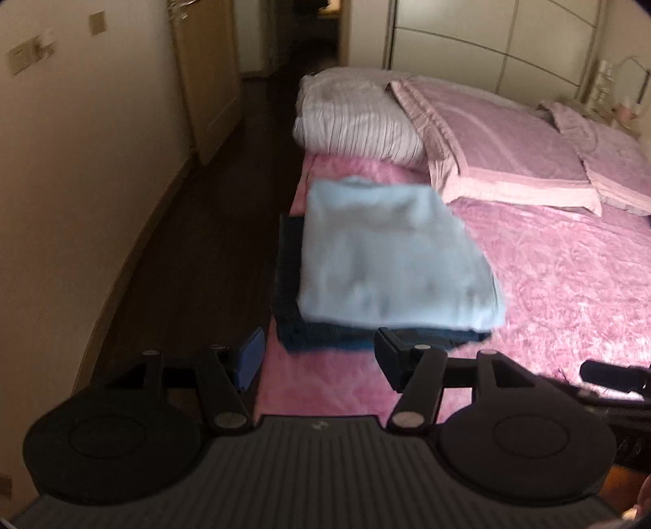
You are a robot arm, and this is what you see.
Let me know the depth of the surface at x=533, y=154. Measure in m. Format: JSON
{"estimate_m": 0.66}
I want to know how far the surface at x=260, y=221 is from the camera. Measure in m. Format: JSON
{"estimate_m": 1.29}
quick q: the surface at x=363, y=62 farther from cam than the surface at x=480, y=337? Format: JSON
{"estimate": true}
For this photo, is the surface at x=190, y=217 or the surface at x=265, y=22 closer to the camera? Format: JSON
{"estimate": "surface at x=190, y=217"}
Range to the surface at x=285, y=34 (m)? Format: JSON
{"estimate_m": 2.47}
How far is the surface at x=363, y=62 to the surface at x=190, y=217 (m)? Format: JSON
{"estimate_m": 1.43}
